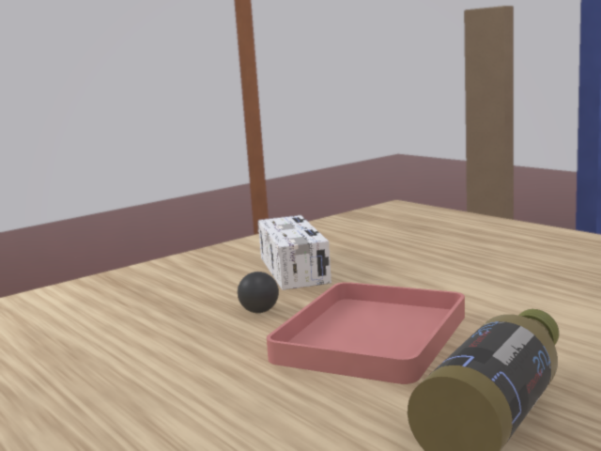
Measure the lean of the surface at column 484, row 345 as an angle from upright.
89°

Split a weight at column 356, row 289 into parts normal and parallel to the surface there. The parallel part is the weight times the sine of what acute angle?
90°

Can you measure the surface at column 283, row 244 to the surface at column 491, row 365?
32 centimeters

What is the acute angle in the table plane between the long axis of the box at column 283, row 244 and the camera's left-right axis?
77°

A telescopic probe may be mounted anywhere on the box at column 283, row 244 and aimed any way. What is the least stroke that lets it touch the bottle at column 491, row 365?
23 centimeters

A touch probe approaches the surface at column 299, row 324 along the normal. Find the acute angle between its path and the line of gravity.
89°

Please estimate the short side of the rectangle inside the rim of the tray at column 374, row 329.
11 centimeters

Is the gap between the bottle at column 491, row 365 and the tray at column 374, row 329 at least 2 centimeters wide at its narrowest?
yes

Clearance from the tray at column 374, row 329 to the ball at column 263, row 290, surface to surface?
4 centimeters

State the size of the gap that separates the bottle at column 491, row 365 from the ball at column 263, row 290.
20 centimeters

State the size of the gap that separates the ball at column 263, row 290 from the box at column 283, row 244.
4 centimeters

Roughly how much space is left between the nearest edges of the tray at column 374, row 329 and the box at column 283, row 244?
5 centimeters

